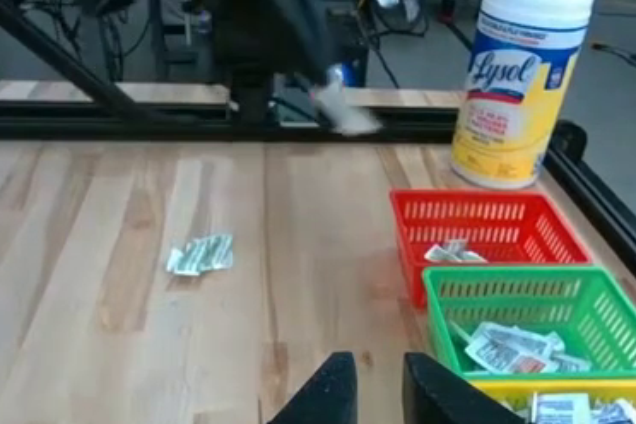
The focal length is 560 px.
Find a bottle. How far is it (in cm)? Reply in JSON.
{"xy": [534, 16], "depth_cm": 52.7}
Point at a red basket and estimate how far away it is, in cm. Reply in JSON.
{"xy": [510, 224], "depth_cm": 54.4}
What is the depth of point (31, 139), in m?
0.65
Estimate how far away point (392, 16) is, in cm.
354.3
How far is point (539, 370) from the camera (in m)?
0.40
